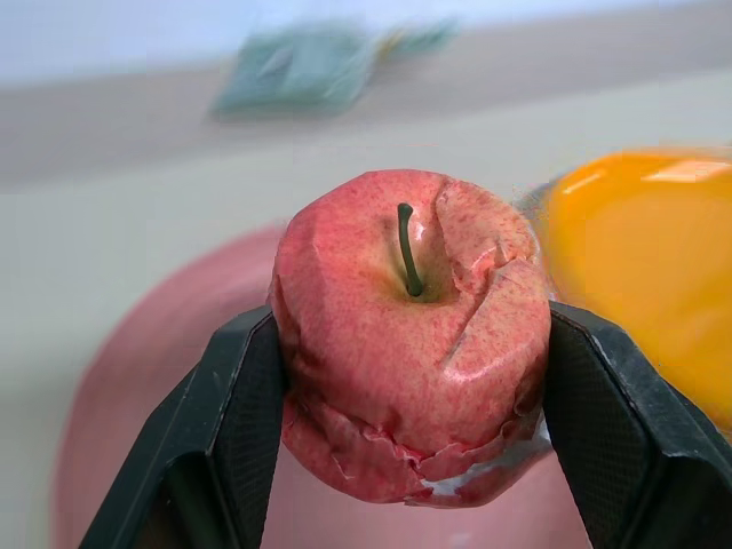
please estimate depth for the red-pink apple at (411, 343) Its depth is about 7.5 cm.
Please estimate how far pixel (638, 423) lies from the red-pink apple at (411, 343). Around 3.5 cm, point to point.
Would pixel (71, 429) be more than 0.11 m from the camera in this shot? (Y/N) Y
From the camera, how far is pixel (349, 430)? It's about 7.9 cm away.
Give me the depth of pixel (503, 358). Looks like 7.5 cm.
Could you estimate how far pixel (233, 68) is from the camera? I'd say 41.4 cm.
